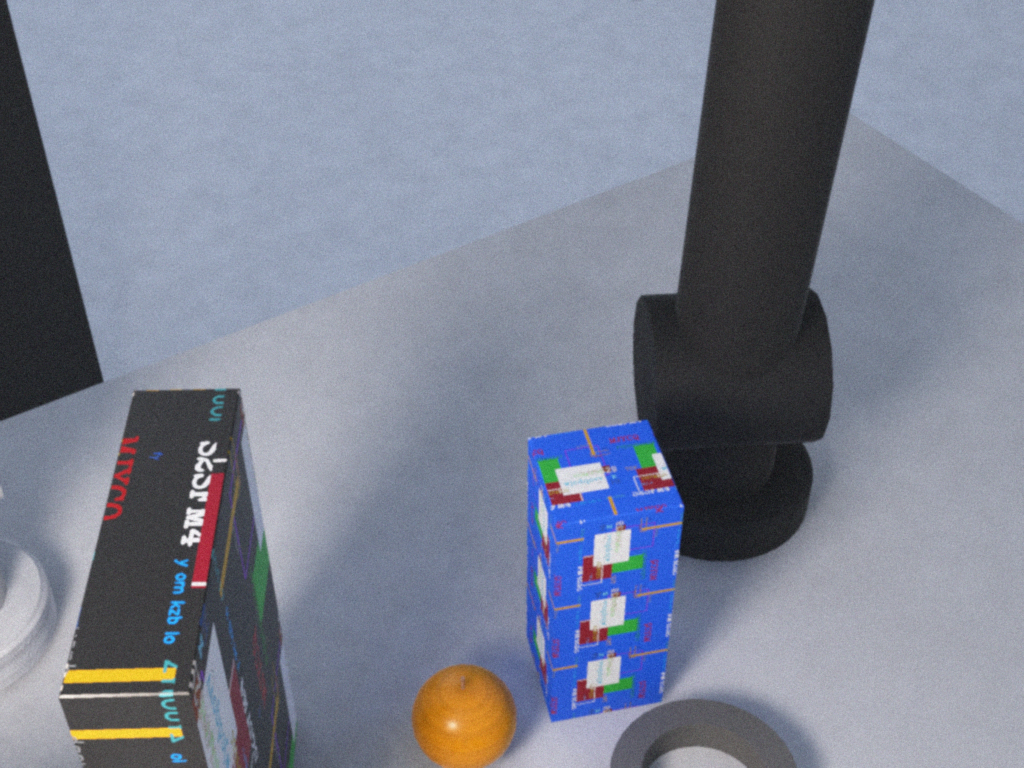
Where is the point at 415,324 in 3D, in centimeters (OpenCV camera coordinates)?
(-8.1, -5.0, 121.0)

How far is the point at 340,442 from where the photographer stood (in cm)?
110.4

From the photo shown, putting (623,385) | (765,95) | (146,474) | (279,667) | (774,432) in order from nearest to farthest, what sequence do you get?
1. (146,474)
2. (765,95)
3. (279,667)
4. (774,432)
5. (623,385)

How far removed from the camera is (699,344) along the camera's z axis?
3.021ft

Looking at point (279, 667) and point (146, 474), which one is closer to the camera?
point (146, 474)

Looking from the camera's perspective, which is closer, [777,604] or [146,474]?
[146,474]

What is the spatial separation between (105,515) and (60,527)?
40.9 centimetres

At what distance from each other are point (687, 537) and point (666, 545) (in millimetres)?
181

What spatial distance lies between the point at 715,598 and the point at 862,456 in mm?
187

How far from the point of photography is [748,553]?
3.302ft

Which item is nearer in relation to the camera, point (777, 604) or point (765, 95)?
point (765, 95)

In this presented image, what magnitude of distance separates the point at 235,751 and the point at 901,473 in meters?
0.59

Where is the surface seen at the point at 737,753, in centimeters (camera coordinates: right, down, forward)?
(13.9, 22.8, 89.0)

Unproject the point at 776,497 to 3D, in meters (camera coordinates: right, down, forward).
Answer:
(0.186, 0.080, 1.012)

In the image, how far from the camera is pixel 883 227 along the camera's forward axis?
1.31 metres

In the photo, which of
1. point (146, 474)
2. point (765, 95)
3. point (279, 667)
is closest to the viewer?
point (146, 474)

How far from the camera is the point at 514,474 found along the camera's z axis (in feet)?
3.54

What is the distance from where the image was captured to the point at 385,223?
286.8cm

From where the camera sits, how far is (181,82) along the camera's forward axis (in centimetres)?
327.9

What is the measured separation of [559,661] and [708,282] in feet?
0.81

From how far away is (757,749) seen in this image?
0.87 meters

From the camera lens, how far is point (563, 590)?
829 mm

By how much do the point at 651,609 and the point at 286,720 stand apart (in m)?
0.23
